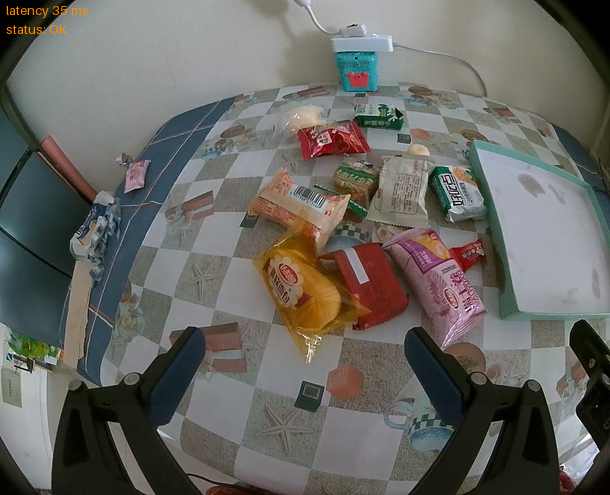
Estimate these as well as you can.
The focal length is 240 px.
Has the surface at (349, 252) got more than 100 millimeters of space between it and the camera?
yes
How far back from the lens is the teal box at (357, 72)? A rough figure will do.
326 millimeters
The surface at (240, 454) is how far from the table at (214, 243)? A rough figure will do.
232 millimeters
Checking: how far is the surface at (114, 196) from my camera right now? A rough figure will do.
409 millimeters
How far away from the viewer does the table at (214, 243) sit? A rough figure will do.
267 millimeters
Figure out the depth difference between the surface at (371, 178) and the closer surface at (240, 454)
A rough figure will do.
79 millimeters
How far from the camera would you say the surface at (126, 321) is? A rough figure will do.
247 millimeters
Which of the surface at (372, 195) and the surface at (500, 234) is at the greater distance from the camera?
the surface at (372, 195)
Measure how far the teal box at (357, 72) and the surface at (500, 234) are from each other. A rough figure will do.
378 millimeters
